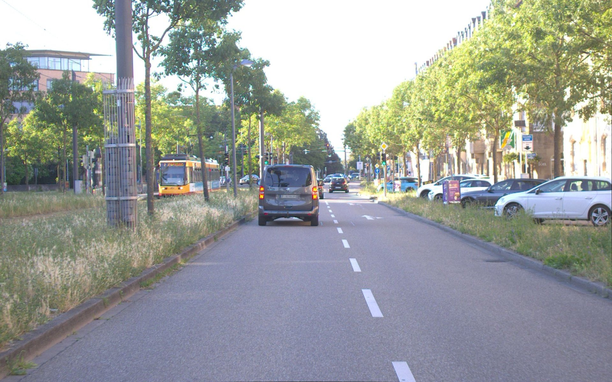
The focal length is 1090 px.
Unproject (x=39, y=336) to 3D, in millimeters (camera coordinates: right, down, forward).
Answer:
(-2267, 1273, 9367)

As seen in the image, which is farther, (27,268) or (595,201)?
(595,201)

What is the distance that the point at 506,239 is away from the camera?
23.7 m

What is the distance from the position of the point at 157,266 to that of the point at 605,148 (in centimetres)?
5308

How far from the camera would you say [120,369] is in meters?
8.59

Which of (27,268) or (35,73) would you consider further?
(35,73)

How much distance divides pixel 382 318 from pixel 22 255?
13.5ft

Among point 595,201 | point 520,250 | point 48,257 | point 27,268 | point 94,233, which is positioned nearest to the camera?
point 27,268

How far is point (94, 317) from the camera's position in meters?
11.2

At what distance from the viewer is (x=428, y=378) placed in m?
8.21

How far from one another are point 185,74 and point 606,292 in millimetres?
25712

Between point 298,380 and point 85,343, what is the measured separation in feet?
8.50

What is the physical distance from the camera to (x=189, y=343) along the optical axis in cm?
987

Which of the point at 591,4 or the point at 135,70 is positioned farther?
the point at 591,4

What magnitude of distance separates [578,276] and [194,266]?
626 cm

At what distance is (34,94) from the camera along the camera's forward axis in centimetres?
5147

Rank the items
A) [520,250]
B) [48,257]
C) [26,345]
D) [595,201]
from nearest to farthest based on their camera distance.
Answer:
[26,345]
[48,257]
[520,250]
[595,201]

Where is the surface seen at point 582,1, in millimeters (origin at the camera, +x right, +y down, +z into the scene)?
(6006, -3994, 23582)

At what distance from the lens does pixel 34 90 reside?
51601 millimetres

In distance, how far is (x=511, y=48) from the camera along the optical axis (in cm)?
3769

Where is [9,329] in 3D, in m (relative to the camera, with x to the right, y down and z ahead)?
(-2.36, 1.13, 8.74)

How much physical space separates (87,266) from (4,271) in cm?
167

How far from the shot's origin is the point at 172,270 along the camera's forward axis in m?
16.7
